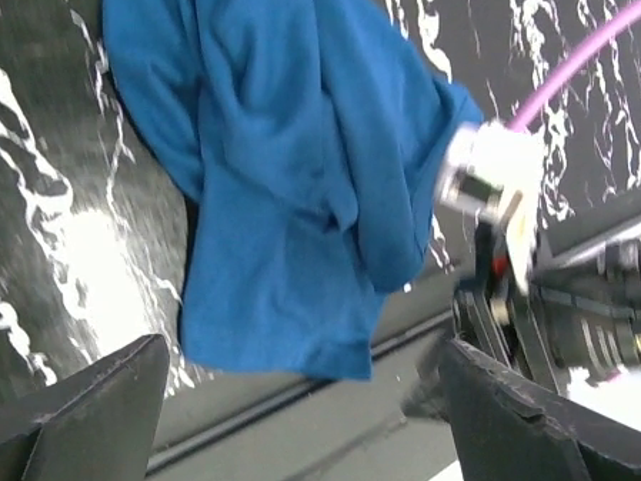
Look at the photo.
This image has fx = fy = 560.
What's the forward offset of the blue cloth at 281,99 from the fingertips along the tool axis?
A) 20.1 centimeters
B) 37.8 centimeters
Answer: A
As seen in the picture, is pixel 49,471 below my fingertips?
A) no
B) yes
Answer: B
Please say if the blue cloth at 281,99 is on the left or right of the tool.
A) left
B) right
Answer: A
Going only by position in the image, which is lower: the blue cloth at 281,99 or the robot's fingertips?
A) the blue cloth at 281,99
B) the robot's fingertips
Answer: B
